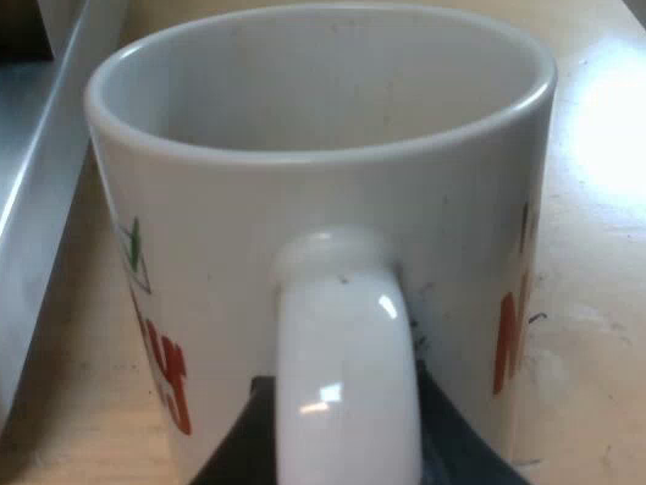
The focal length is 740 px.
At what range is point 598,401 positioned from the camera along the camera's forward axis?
8.46 inches

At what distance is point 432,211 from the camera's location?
0.122 m

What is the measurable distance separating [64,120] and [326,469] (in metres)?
0.193

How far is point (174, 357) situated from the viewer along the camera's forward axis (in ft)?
0.466

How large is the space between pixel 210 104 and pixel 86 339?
0.319 ft

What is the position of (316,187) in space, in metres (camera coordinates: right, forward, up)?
(-0.001, 0.112, 0.008)

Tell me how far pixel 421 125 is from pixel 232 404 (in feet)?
0.266

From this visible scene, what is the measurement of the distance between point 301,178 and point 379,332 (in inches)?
1.13

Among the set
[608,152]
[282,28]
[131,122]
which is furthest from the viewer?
[608,152]

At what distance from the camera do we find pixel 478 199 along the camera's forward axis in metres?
0.127

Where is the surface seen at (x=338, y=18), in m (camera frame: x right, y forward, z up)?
(0.004, 0.171, 0.051)

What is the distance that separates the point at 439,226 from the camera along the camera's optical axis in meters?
0.124

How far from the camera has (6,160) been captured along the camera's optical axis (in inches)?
8.42

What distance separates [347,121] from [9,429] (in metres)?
0.125

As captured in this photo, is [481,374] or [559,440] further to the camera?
[559,440]

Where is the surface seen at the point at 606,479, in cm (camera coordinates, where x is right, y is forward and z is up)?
(7.5, 19.6, -6.3)

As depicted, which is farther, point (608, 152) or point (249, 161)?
point (608, 152)

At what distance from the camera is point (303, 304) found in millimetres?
99

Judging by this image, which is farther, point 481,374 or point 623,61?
point 623,61

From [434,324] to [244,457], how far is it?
62 millimetres

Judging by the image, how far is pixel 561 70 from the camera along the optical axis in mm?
357

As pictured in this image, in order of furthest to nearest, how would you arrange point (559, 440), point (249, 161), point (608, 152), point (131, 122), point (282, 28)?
point (608, 152) > point (559, 440) > point (282, 28) > point (131, 122) > point (249, 161)

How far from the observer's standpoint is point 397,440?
83 millimetres
